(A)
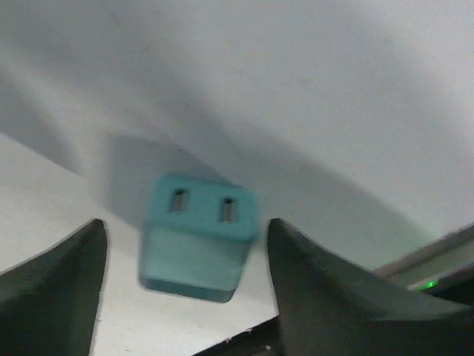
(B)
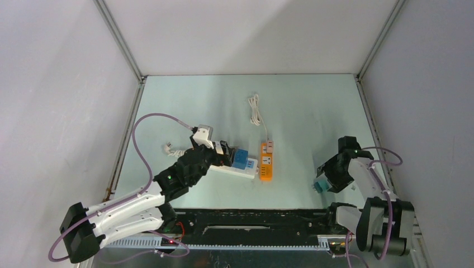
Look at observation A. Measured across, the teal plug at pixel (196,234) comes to 38 mm.
